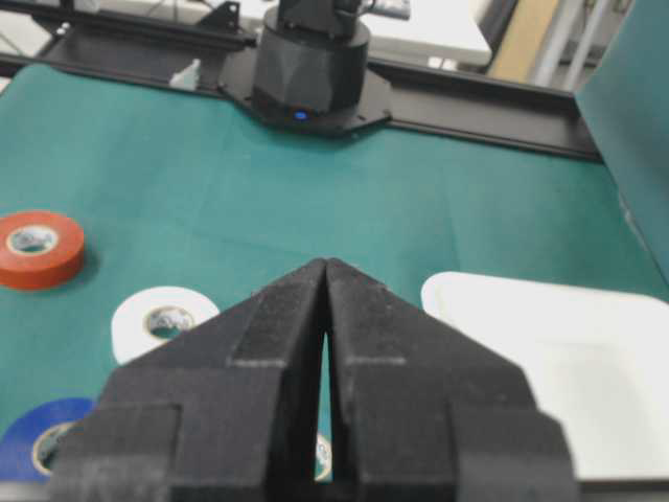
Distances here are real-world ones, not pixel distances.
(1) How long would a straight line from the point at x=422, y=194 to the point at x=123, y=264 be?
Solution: approx. 310 millimeters
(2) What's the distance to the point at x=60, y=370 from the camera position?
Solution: approx. 439 millimeters
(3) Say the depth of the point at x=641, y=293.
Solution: approx. 626 millimeters
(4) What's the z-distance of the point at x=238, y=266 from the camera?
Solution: approx. 550 millimeters
